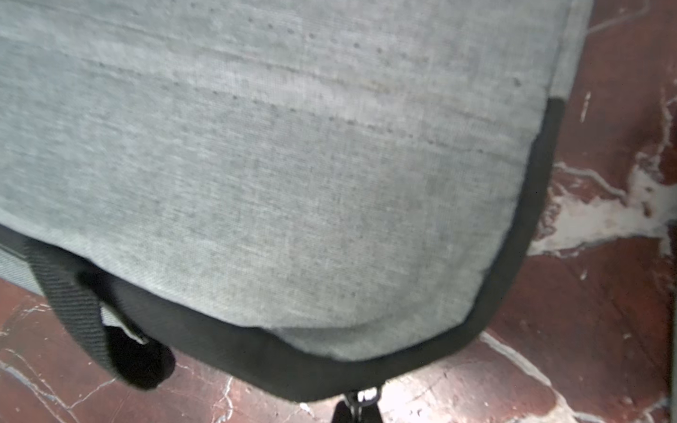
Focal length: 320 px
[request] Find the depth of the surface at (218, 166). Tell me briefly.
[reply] Somewhere near 8.8 cm.
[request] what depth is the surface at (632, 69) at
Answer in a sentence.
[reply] It's about 9.4 cm away.
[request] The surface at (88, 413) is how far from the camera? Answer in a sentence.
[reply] The surface at (88, 413) sits about 16.2 cm away.
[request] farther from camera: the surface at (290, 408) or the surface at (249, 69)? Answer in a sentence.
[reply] That would be the surface at (290, 408).
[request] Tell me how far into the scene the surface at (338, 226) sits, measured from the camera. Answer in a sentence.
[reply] That's 8.1 cm.
